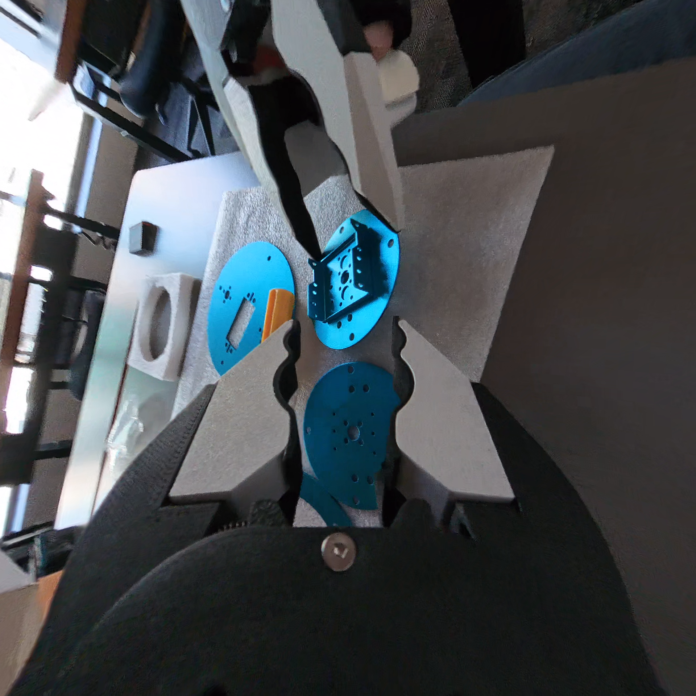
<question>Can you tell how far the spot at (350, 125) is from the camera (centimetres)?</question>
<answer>11.6 cm</answer>
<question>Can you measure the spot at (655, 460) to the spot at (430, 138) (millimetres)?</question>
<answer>178 mm</answer>
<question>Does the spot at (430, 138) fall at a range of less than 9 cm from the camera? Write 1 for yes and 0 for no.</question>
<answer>0</answer>
